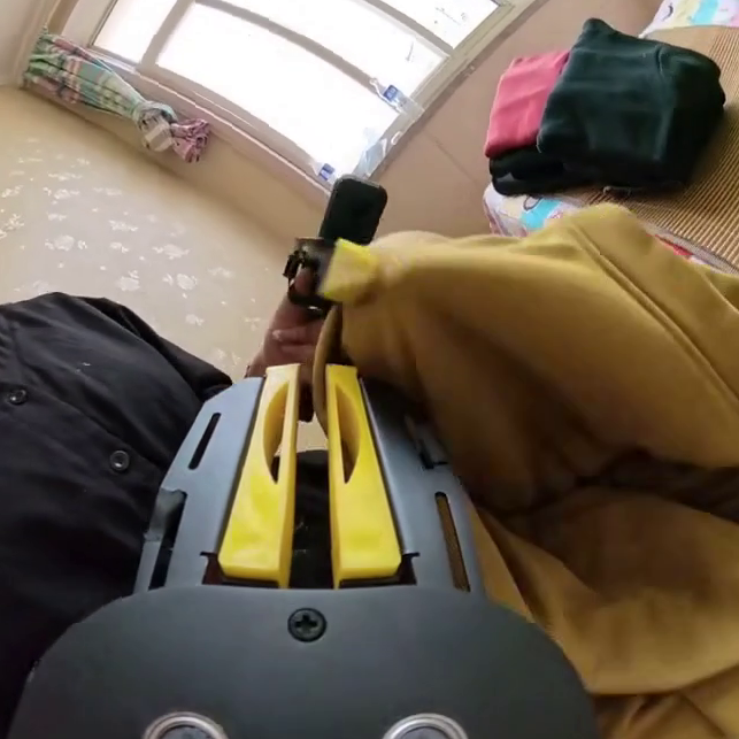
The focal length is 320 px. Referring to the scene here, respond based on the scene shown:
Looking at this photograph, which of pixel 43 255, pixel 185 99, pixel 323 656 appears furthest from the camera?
pixel 185 99

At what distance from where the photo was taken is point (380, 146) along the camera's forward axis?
1.258m

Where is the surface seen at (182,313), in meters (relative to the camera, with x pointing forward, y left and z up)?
(0.722, 0.472, 0.149)

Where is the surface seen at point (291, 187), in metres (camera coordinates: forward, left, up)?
(1.291, 0.320, 0.819)

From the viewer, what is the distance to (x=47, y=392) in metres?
0.140

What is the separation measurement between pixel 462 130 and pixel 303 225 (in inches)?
32.54

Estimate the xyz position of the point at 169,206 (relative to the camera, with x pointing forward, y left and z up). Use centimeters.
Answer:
(97.8, 73.1, 63.8)

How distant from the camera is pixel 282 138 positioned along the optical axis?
1262 mm

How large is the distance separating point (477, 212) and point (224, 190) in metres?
1.161

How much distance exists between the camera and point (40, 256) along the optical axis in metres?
0.462

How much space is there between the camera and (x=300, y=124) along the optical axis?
4.130 feet

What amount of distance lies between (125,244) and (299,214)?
0.831 metres

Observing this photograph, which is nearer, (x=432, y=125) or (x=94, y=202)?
(x=94, y=202)

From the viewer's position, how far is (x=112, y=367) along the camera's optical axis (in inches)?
7.41

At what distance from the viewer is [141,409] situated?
0.188m

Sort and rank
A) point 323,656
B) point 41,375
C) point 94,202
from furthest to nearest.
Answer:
1. point 94,202
2. point 41,375
3. point 323,656

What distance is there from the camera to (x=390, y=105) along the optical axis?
118.0 centimetres

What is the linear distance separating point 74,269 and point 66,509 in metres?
0.742

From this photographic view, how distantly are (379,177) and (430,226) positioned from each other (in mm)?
312

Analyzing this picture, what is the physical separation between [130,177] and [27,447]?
1.350 m

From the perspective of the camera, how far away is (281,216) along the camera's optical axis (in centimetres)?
136.5

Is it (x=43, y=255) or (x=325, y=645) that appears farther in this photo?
(x=43, y=255)
